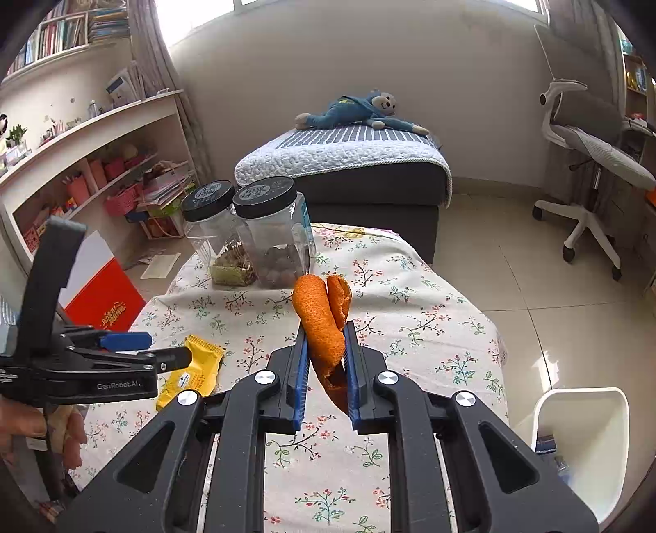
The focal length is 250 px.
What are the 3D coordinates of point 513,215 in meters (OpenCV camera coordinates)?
(0.852, -0.242, 0.924)

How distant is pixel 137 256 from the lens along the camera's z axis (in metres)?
1.098

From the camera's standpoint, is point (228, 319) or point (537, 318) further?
point (537, 318)

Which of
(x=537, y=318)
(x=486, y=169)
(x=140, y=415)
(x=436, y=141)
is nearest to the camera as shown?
(x=140, y=415)

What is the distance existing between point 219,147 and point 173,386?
4.162 feet

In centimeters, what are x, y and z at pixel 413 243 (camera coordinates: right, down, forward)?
(23.0, -6.6, 66.1)

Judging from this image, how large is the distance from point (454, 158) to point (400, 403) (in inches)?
49.06

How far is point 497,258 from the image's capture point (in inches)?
29.26

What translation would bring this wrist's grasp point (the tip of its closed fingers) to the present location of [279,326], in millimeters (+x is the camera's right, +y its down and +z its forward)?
(-71, 46, 219)

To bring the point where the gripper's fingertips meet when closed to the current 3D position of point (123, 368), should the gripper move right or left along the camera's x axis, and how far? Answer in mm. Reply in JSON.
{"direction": "left", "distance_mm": 124}

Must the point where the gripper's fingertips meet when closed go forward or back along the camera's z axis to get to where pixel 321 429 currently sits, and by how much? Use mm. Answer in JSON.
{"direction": "forward", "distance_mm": 102}

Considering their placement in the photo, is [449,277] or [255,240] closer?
[255,240]

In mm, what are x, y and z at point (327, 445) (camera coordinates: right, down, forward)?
(-1, 185, 216)

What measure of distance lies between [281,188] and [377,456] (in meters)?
0.340

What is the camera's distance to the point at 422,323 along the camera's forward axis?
31.7 centimetres

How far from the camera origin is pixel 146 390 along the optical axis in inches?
4.32

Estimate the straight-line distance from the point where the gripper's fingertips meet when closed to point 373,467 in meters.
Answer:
0.179

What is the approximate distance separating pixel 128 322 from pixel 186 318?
19.64 inches

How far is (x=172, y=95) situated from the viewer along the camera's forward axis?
85.1cm

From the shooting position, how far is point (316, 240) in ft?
1.535

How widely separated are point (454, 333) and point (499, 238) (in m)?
0.750

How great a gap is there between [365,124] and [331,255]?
0.571 metres

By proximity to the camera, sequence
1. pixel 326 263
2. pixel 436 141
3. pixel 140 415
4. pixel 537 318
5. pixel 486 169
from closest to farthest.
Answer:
pixel 140 415 < pixel 326 263 < pixel 537 318 < pixel 436 141 < pixel 486 169

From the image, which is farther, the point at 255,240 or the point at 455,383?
the point at 255,240

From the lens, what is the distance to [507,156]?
92.2 centimetres

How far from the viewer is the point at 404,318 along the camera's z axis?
33.1cm

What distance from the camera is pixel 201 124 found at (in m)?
1.082
